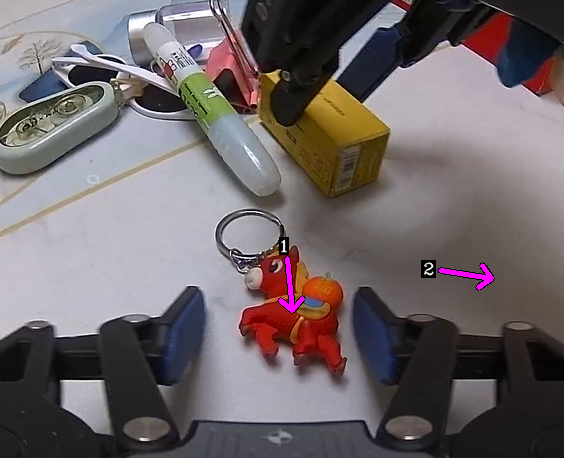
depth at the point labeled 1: 15.6 cm
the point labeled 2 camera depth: 18.1 cm
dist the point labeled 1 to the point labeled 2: 9.2 cm
